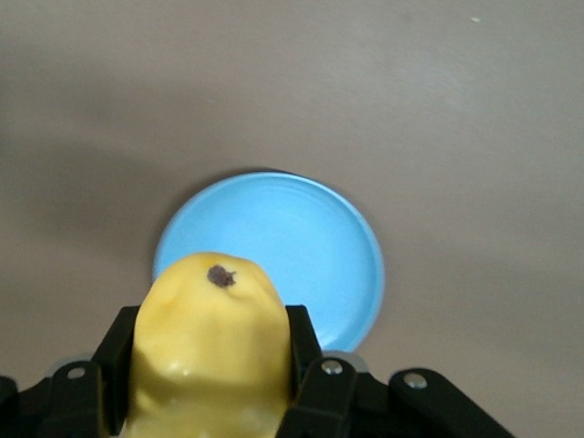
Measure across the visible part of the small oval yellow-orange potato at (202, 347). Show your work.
Real span ~ 4.5 cm
Opposite edges: (132, 347), (289, 347)
Apparent span = 289 - 132 = 157 px
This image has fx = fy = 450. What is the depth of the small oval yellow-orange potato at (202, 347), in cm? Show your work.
Depth = focal length * real span / apparent span = 450 * 4.5 / 157 = 12.9 cm
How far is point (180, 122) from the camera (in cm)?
39.1
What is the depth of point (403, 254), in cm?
40.9
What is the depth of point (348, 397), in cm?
10.2
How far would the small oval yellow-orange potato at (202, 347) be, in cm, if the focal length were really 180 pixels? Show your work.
Depth = focal length * real span / apparent span = 180 * 4.5 / 157 = 5.2 cm
